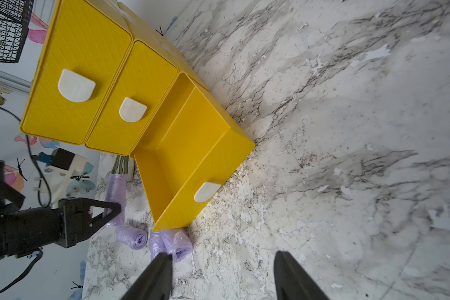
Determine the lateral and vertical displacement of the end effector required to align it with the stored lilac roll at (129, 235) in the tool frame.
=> left by 184 mm, then down by 213 mm
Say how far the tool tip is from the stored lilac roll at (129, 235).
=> 352 mm
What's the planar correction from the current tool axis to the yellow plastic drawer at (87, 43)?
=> left by 157 mm, then up by 105 mm
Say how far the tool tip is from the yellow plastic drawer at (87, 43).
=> 267 mm
